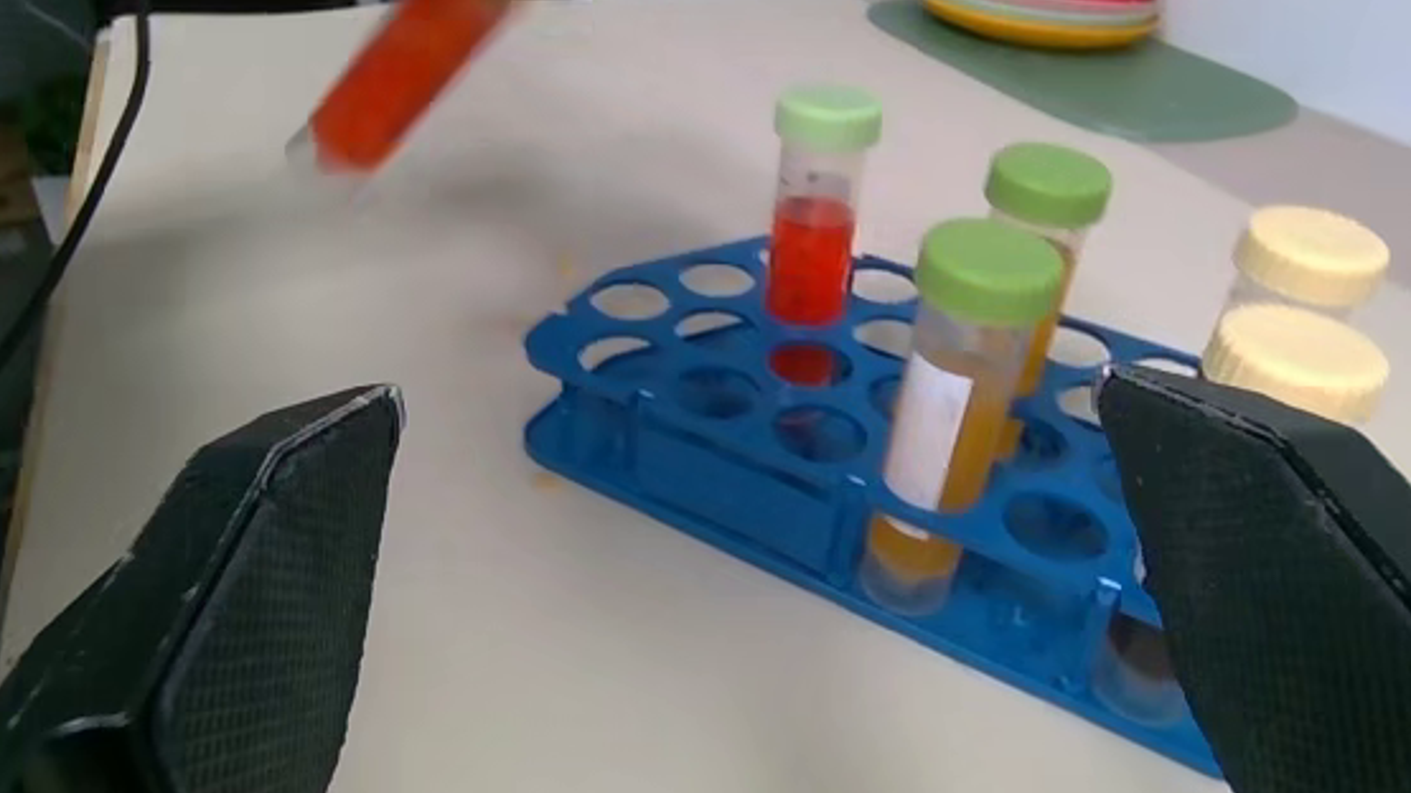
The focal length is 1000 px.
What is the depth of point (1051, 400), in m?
0.313
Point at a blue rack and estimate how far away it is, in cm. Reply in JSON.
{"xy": [669, 420], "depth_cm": 30.5}
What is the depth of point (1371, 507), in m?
0.068
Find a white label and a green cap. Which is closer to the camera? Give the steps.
White label: at (931, 407), depth ≈ 24.5 cm
Green cap: at (1048, 186), depth ≈ 27.4 cm
Comparison: 24.5 < 27.4
Answer: white label
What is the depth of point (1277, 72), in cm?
71.7
